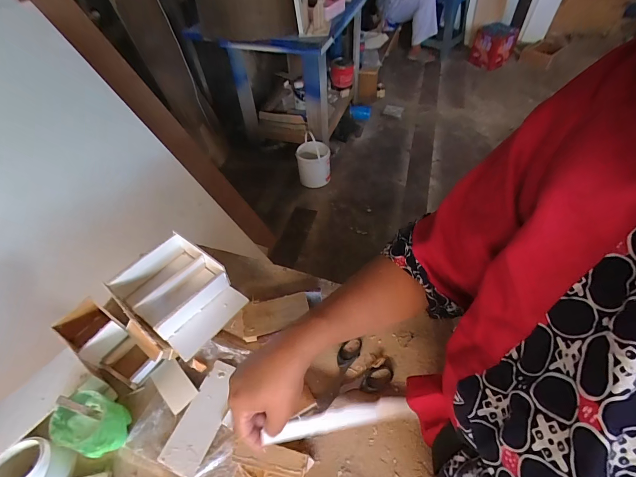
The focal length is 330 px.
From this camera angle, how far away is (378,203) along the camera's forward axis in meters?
2.26

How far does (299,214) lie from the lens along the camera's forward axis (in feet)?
6.89

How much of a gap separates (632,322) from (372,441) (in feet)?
1.10

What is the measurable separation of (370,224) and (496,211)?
1813 millimetres

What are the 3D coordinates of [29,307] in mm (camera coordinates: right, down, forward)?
(-693, 165, 797)

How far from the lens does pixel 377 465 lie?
39.4 centimetres

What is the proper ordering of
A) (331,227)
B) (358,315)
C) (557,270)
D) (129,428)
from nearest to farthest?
(557,270)
(358,315)
(129,428)
(331,227)

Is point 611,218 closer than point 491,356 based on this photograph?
Yes

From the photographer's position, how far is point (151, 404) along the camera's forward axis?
1.436 ft

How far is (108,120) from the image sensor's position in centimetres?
107.4

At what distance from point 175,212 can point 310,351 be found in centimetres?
115.7

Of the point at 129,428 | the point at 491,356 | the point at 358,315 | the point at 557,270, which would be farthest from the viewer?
the point at 129,428

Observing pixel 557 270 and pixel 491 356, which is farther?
pixel 491 356

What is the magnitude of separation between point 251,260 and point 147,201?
2.974 feet

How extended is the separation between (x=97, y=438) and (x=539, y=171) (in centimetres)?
50.9

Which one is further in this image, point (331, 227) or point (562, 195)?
point (331, 227)

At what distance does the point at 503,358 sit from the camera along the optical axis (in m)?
0.24

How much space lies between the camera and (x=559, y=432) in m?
0.19

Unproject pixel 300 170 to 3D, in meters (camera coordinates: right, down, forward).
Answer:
(-0.137, -0.536, 2.615)

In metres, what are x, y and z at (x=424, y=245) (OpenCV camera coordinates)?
(0.109, 0.007, 0.341)

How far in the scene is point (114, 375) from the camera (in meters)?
0.47

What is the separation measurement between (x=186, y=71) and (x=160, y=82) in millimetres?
485

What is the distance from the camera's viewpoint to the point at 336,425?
0.41 meters
